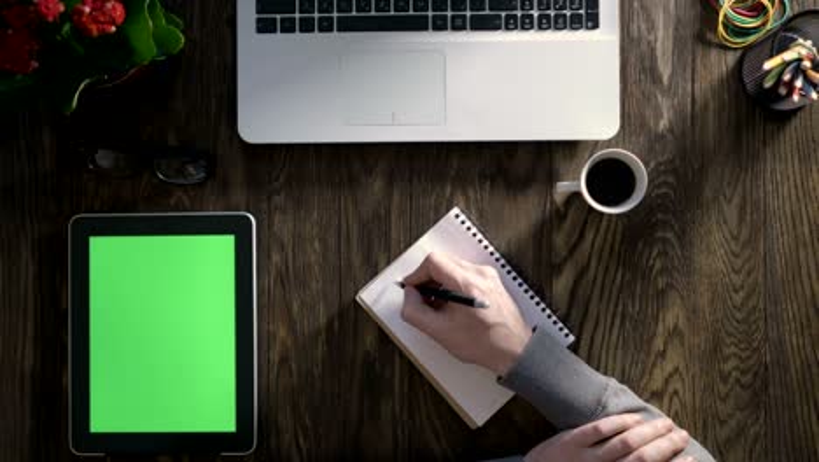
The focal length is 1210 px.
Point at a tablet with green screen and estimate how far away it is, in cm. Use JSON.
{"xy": [163, 333], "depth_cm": 120.8}
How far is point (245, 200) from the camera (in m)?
1.244
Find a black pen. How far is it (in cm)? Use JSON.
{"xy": [447, 296], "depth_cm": 117.9}
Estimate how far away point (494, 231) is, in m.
1.247
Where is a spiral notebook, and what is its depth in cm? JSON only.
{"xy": [426, 350], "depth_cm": 122.2}
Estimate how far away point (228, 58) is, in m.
1.240
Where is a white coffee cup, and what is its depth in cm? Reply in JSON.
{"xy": [583, 184], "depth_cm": 117.0}
